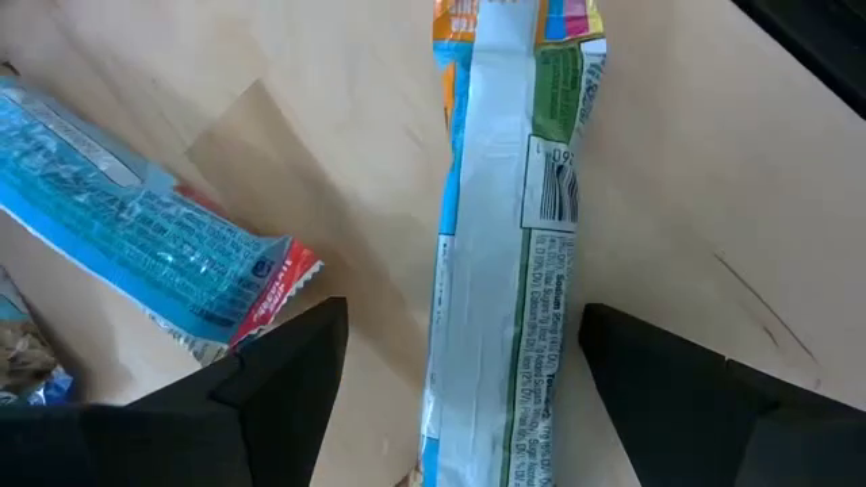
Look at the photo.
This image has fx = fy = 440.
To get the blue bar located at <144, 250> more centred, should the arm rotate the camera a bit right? no
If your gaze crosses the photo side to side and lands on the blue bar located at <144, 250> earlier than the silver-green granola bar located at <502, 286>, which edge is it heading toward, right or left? right
